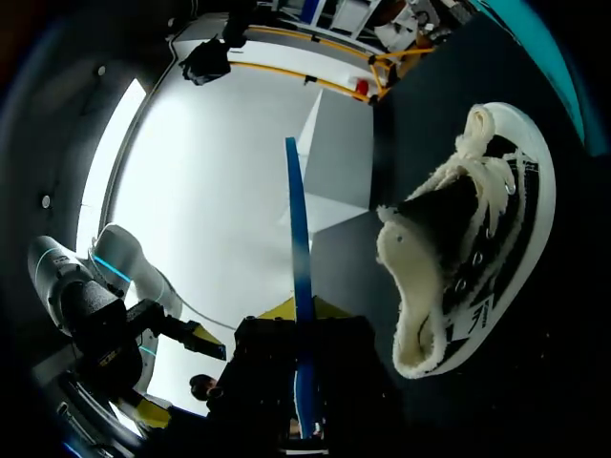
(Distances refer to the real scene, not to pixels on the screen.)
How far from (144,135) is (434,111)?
2277mm

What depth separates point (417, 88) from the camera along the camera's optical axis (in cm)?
26.0

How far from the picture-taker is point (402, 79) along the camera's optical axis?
0.31 metres

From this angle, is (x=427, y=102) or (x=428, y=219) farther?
(x=427, y=102)

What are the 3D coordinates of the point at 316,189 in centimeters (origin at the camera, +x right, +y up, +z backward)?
(1.8, 6.9, -36.6)

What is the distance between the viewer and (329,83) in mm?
1161

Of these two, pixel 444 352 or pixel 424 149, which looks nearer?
pixel 444 352

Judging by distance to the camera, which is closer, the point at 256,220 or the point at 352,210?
the point at 352,210

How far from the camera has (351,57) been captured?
1.54 meters

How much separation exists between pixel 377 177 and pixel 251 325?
14.59 inches

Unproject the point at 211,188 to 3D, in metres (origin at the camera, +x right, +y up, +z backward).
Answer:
(-0.780, 0.319, -1.507)

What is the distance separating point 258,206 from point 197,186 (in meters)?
0.56

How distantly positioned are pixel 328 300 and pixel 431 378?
0.35m

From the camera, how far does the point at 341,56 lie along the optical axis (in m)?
1.52

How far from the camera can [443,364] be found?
0.352ft

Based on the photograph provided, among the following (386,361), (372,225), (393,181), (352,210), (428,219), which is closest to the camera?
(428,219)

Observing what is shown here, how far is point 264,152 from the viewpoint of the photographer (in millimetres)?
1630

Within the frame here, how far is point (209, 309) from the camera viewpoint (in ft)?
4.66

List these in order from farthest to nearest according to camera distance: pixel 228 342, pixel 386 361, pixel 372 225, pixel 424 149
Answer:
1. pixel 228 342
2. pixel 372 225
3. pixel 424 149
4. pixel 386 361

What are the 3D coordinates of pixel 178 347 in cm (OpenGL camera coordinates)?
(-113.6, -106.5, -127.8)

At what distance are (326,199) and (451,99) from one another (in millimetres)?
281

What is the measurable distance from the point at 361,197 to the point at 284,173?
1361 millimetres

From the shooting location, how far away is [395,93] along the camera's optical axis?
33.6cm
